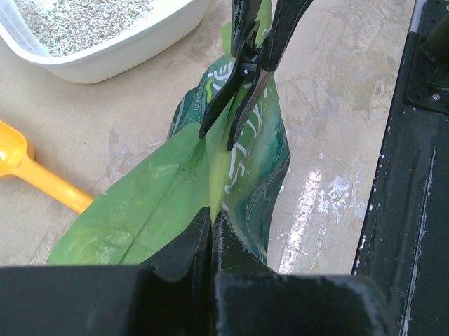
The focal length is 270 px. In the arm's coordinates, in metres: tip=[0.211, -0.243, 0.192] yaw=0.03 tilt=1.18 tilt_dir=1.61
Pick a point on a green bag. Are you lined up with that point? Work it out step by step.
Green bag: pixel (191, 174)
Going straight down, the gripper lands at: (213, 215)
Gap right in the image ≈ -0.017 m
Gap up in the image ≈ 0.031 m
Image right, in the arm's axes = (cos(yaw), sin(yaw)) = (cos(0.03), sin(0.03)) = (1.000, 0.030)
Image up, in the arm's axes = (-sin(yaw), cos(yaw)) = (-0.030, 1.000)
Move = gap right × image right + gap up × image up = -0.017 × (1.000, 0.030) + 0.031 × (-0.030, 1.000) = (-0.018, 0.030) m
New position = tip + move = (0.211, -0.243) + (-0.018, 0.030) = (0.193, -0.213) m
Distance to move = √((-0.018)² + 0.030²) = 0.035 m
Lined up (within 0.02 m)? 0.035 ≥ 0.02, so no
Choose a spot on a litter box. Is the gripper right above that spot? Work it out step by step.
Litter box: pixel (175, 17)
Going straight down, the gripper lands at: (213, 215)
Gap right in the image ≈ -0.057 m
Gap up in the image ≈ 0.257 m
Image right, in the arm's axes = (cos(yaw), sin(yaw)) = (cos(0.03), sin(0.03)) = (1.000, 0.030)
Image up, in the arm's axes = (-sin(yaw), cos(yaw)) = (-0.030, 1.000)
Move = gap right × image right + gap up × image up = -0.057 × (1.000, 0.030) + 0.257 × (-0.030, 1.000) = (-0.065, 0.255) m
New position = tip + move = (0.211, -0.243) + (-0.065, 0.255) = (0.146, 0.012) m
Distance to move = √((-0.065)² + 0.255²) = 0.263 m
Lined up (within 0.02 m)? 0.263 ≥ 0.02, so no
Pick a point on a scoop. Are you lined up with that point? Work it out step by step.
Scoop: pixel (17, 162)
Going straight down, the gripper lands at: (213, 215)
Gap right in the image ≈ -0.225 m
Gap up in the image ≈ 0.079 m
Image right, in the arm's axes = (cos(yaw), sin(yaw)) = (cos(0.03), sin(0.03)) = (1.000, 0.030)
Image up, in the arm's axes = (-sin(yaw), cos(yaw)) = (-0.030, 1.000)
Move = gap right × image right + gap up × image up = -0.225 × (1.000, 0.030) + 0.079 × (-0.030, 1.000) = (-0.227, 0.072) m
New position = tip + move = (0.211, -0.243) + (-0.227, 0.072) = (-0.016, -0.171) m
Distance to move = √((-0.227)² + 0.072²) = 0.238 m
Lined up (within 0.02 m)? 0.238 ≥ 0.02, so no
